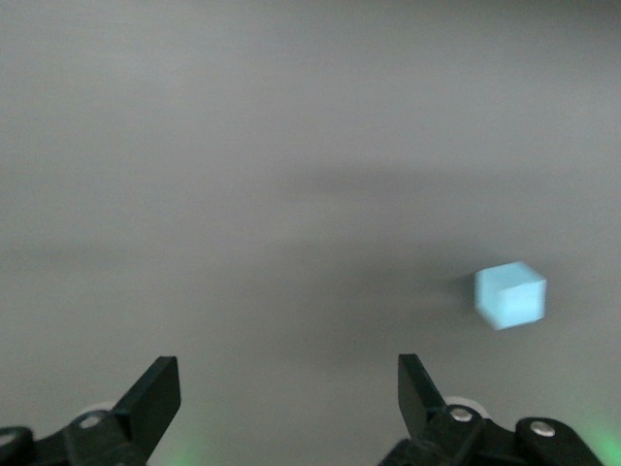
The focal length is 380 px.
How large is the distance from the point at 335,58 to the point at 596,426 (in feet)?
2.53

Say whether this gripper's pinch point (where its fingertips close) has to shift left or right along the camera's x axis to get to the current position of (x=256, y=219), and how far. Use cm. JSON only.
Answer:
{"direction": "left", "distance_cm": 6.2}

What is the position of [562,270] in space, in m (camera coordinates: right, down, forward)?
(0.367, 0.049, 0.550)

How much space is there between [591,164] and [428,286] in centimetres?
26.8

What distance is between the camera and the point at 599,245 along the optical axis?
21.29 inches

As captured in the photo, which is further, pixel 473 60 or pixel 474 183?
pixel 474 183

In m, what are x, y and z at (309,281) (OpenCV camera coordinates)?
(-0.006, 0.060, 0.516)

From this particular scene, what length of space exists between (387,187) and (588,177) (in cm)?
27.7

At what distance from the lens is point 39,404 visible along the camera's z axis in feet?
1.79

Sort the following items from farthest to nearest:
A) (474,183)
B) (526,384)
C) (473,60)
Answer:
(526,384)
(474,183)
(473,60)

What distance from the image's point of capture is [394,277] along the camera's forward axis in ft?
1.73

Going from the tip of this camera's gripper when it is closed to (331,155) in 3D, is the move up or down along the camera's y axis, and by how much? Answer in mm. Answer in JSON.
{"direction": "up", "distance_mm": 161}

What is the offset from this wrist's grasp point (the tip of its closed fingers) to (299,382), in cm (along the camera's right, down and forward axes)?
(-1.1, 16.0, 41.1)

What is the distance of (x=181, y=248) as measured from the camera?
0.48 m

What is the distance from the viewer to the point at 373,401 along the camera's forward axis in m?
0.60

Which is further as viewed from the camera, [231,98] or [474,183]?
[474,183]

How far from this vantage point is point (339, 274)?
51.6cm

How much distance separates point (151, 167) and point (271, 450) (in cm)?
48.8

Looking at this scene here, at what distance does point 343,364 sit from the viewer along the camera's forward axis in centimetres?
57.2

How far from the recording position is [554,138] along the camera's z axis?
18.81 inches

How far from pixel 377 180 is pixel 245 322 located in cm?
26.7

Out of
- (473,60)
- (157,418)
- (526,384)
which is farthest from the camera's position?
(526,384)

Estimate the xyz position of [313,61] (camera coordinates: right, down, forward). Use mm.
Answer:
(0, -196, 419)

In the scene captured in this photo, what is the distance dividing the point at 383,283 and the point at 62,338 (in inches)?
17.68

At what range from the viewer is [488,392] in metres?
0.62

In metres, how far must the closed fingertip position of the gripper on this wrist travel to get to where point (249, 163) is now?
0.33
